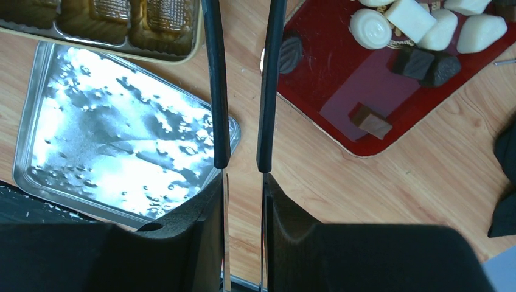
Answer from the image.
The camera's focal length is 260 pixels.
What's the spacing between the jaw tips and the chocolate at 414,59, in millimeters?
About 190 mm.
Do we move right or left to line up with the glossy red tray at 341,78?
Right, that's it.
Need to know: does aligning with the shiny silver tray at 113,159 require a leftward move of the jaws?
yes
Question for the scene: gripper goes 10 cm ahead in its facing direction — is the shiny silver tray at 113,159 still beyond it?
no
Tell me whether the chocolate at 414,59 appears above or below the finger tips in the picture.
The chocolate at 414,59 appears above the finger tips in the picture.
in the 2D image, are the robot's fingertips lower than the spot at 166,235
No.
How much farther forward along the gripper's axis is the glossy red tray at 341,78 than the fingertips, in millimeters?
About 128 mm.
